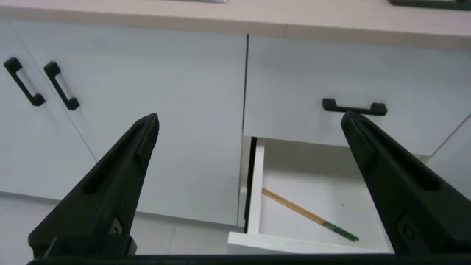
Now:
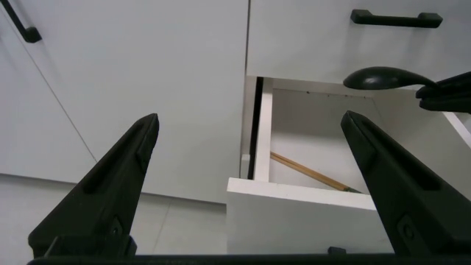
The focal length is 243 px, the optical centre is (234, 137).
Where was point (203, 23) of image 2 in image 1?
[209, 102]
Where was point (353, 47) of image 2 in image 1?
[326, 121]
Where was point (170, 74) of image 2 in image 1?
[182, 133]
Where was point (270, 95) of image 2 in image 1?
[262, 147]
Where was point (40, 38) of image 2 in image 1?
[78, 105]
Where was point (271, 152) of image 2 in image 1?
[264, 189]
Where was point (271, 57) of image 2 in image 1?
[263, 125]
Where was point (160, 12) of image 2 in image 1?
[176, 94]
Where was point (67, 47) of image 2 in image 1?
[99, 111]
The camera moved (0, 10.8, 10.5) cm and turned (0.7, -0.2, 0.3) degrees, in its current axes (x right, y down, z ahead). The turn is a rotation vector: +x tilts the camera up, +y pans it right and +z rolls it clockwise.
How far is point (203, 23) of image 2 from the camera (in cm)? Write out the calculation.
In image 1: (209, 102)
Lens distortion: small
With the camera's turn undone = (209, 102) rotated by (-0.7, 0.2, -0.3) degrees = (210, 105)
Parallax in y = 105 - 23 = 82 px
Pixels from centre = 105 - 137 = -32 px
Depth = (focal length · move down - pixels from centre · move ahead) / parallax = (243 · 10.8 - (-32) · 10.5) / 82 = (2624.4 - (-336)) / 82 = 2960.4 / 82 = 36.1 cm
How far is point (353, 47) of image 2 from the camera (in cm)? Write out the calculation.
In image 1: (326, 121)
Lens distortion: small
With the camera's turn undone = (326, 121) rotated by (-0.7, 0.2, -0.3) degrees = (327, 123)
Parallax in y = 123 - 47 = 76 px
Pixels from centre = 123 - 137 = -14 px
Depth = (focal length · move down - pixels from centre · move ahead) / parallax = (243 · 10.8 - (-14) · 10.5) / 76 = (2624.4 - (-147)) / 76 = 2771.4 / 76 = 36.5 cm
